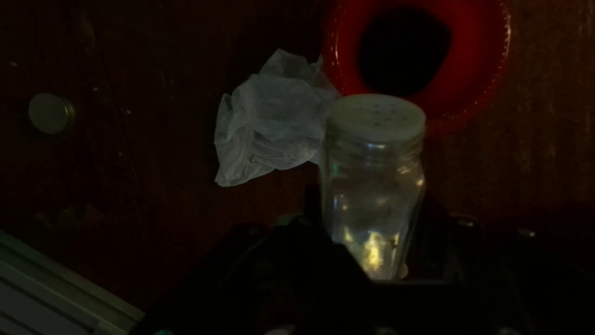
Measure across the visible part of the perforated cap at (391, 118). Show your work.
Physical span ≈ 4.0 cm
Edge pixels: (330, 115), (425, 121)
Span in the image = sqrt((425 - 330)^2 + (121 - 115)^2) = 95 px
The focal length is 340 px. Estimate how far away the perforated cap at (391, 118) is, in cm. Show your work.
Distance = focal length * physical span / span in the image = 340 * 4.0 / 95 = 14.3 cm
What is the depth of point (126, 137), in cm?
36.6
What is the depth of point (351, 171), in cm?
14.7
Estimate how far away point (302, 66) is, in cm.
33.2
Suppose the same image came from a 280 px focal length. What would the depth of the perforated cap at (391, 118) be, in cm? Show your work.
Distance = focal length * physical span / span in the image = 280 * 4.0 / 95 = 11.8 cm
